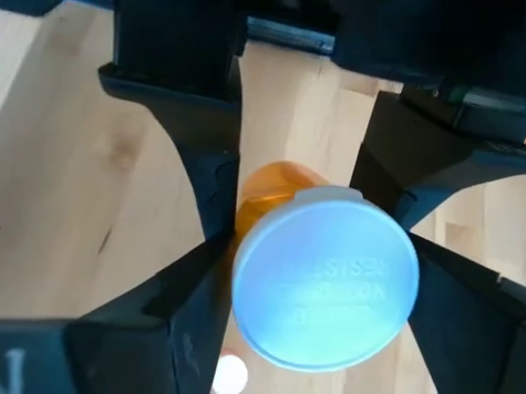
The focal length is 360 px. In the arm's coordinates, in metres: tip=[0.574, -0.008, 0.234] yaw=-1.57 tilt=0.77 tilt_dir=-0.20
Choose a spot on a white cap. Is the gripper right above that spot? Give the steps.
White cap: pixel (327, 267)
Going straight down, the gripper lands at: (309, 253)
Error right in the image ≈ -0.002 m
Error up in the image ≈ -0.008 m
Image right, in the arm's axes = (cos(yaw), sin(yaw)) = (cos(-1.57), sin(-1.57)) = (0.001, -1.000)
Image up, in the arm's axes = (-sin(yaw), cos(yaw)) = (1.000, 0.001)
Move = error right × image right + error up × image up = -0.002 × (0.001, -1.000) + (-0.008) × (1.000, 0.001) = (-0.008, 0.002) m
Goal = tip + move = (0.574, -0.008) + (-0.008, 0.002) = (0.566, -0.006) m
Length of the move = √((-0.008)² + 0.002²) = 0.008 m
Lined up (within 0.02 m)? 0.008 < 0.02, so yes
